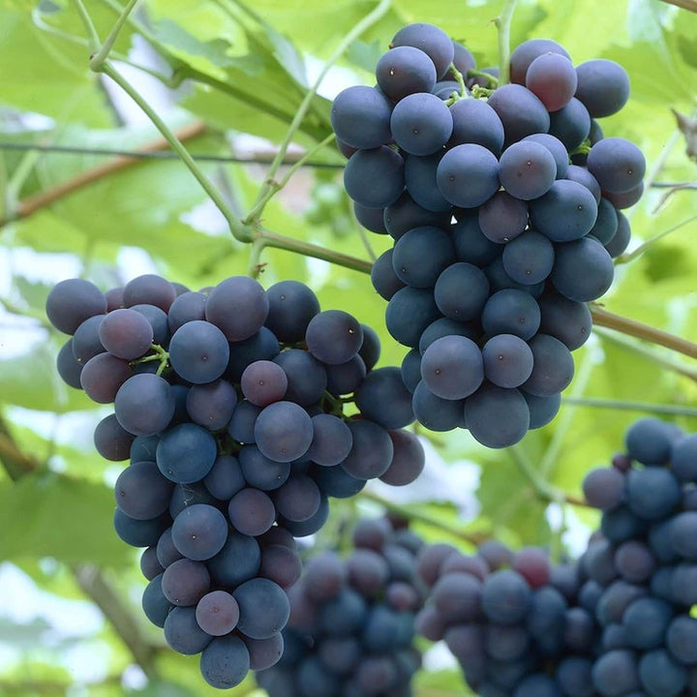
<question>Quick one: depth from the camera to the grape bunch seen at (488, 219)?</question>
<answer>~503 mm</answer>
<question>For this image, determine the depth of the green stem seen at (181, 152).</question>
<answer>~573 mm</answer>
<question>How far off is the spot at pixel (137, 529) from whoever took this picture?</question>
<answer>~542 mm</answer>
